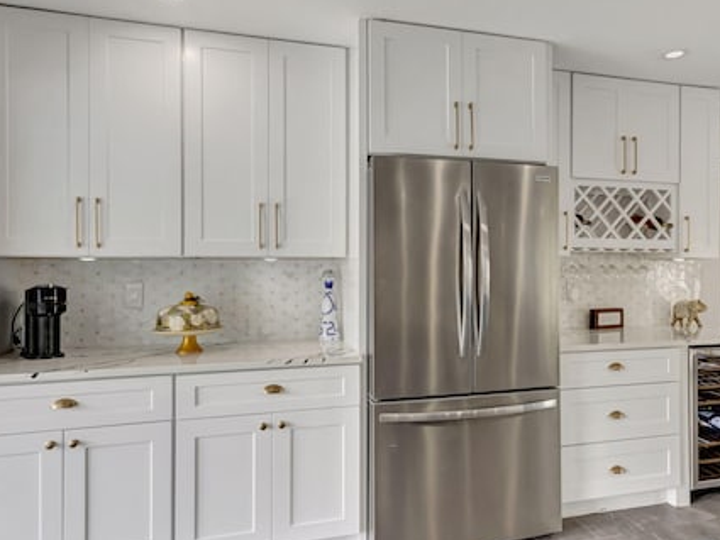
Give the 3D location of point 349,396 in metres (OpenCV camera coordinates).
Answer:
(-0.04, 0.60, 2.63)

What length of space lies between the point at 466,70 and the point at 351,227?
97cm

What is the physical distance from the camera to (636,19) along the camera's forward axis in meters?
2.44

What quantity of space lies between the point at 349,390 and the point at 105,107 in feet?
5.67

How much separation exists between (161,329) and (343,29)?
1679mm

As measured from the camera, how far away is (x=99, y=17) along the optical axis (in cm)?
265

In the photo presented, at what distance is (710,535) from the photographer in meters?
2.71

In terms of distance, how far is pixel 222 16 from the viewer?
2586mm

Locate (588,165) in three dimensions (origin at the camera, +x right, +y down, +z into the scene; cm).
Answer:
(137, -63, 318)

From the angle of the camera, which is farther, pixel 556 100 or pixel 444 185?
pixel 556 100

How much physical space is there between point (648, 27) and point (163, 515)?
10.3 feet

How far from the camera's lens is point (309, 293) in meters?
3.20

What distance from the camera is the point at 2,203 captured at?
2.59 m

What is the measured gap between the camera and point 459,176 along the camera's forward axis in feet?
8.44

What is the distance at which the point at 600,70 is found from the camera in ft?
10.3

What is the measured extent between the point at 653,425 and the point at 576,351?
2.20ft

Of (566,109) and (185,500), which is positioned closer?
(185,500)

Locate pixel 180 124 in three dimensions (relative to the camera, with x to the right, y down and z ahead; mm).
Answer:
(-849, -700, 2728)

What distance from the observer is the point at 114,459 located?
2.41m

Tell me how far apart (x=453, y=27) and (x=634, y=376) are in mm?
2103

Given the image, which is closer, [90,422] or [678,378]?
[90,422]
